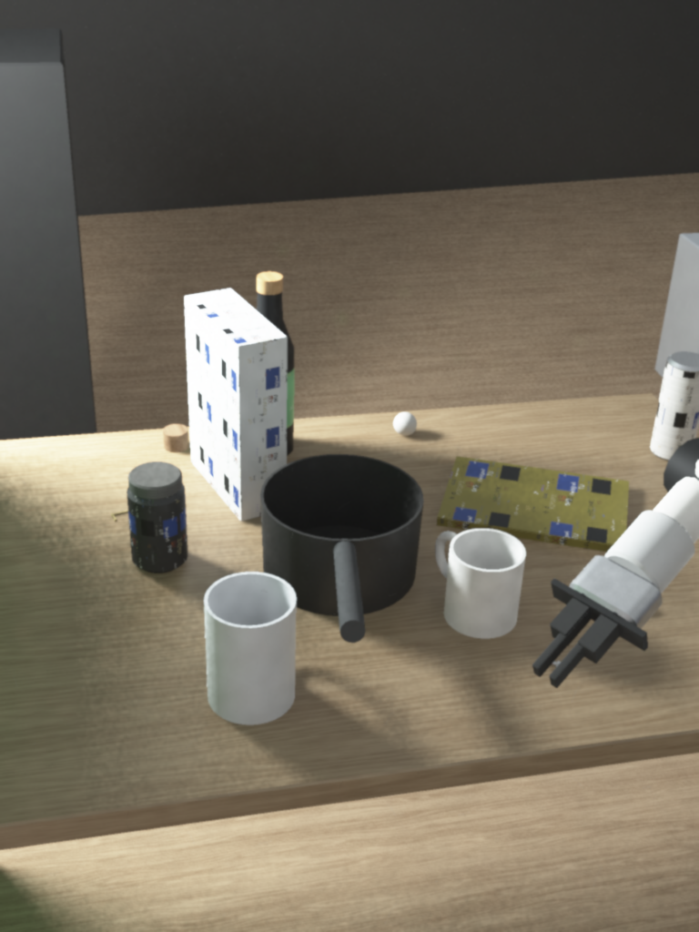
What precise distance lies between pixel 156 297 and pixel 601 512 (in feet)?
9.002

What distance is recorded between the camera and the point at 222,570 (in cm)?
125.9

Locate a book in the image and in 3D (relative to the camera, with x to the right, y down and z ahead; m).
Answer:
(535, 503), at (0.219, 0.044, 1.375)

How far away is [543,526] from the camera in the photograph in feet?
4.374

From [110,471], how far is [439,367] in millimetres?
2153

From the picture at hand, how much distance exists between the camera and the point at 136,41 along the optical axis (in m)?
4.278

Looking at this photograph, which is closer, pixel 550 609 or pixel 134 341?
pixel 550 609

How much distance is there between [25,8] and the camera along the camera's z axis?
4.107 metres

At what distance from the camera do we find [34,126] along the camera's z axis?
79.43 inches

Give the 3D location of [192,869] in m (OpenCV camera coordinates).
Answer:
(-0.251, 0.644, 1.868)

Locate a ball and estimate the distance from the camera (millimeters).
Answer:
[405,423], 1508 millimeters

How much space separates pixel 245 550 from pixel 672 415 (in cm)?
56.5

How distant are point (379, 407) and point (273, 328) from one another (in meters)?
1.987

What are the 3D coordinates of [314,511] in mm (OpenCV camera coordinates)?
(-39, 51, 1318)

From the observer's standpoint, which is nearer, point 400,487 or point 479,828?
point 400,487

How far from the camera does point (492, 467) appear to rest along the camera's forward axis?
144.4 cm

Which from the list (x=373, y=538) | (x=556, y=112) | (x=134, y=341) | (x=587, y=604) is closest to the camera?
(x=587, y=604)

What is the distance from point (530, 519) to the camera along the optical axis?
4.414 ft

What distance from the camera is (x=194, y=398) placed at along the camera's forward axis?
138.9 centimetres
